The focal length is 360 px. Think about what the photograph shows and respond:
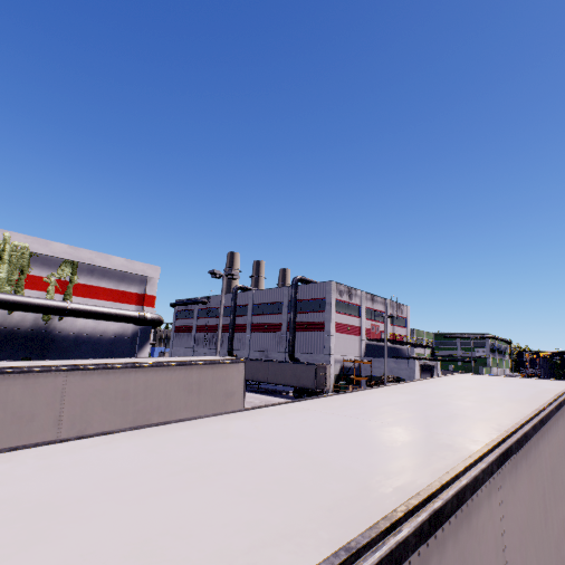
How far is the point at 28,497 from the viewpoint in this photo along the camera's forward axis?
1991mm

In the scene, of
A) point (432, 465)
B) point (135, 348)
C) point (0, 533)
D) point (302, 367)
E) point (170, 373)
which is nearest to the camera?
point (0, 533)

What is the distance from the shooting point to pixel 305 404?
5.08m

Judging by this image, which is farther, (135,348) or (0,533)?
(135,348)

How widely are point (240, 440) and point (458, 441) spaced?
2007 millimetres

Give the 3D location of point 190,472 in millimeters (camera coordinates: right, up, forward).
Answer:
(-631, -1305, 2421)

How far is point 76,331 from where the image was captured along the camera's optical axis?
2459cm

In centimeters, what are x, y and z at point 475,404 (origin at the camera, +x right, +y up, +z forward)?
(283, -182, 536)

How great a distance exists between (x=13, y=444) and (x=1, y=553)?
11.4m

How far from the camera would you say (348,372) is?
5080 centimetres

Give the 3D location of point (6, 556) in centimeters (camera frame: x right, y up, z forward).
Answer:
(-115, -114, 145)

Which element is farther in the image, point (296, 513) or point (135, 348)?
point (135, 348)

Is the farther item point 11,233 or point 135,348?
point 135,348

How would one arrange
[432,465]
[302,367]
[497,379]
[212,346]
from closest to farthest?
[432,465], [497,379], [302,367], [212,346]

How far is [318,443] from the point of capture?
3176 millimetres

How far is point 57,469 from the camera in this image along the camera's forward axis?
242 cm

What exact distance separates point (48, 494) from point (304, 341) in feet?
164

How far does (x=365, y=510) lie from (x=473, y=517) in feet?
4.26

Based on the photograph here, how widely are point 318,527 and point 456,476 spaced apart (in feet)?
4.49

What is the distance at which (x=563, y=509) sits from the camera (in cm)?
551

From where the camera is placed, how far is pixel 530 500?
159 inches

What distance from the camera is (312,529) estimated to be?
1733mm

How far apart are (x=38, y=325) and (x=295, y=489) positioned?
26.3 meters
